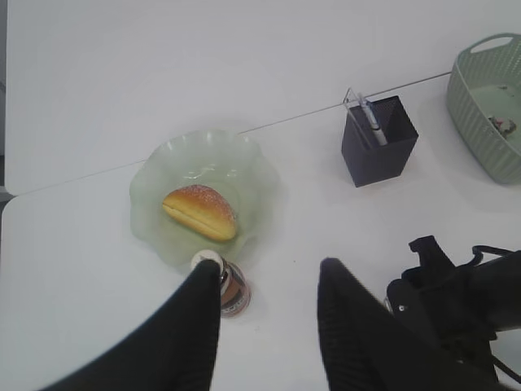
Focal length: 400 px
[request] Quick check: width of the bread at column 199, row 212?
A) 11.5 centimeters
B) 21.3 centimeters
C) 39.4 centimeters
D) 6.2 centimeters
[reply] D
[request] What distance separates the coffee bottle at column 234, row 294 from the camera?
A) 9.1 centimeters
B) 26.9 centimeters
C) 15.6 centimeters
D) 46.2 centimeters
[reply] D
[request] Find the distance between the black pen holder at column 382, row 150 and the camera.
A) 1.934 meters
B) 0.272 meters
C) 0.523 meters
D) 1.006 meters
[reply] C
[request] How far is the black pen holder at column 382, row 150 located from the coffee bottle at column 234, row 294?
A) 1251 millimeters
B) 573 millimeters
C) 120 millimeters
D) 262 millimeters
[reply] D
